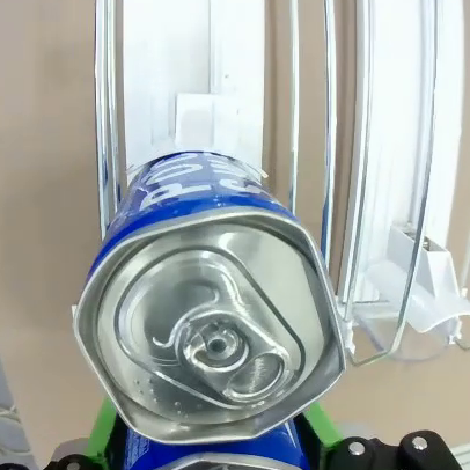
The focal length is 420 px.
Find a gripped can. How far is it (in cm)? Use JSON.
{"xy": [206, 320], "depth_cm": 7.2}
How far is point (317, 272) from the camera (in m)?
0.07
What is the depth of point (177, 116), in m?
0.18
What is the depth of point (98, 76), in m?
0.18
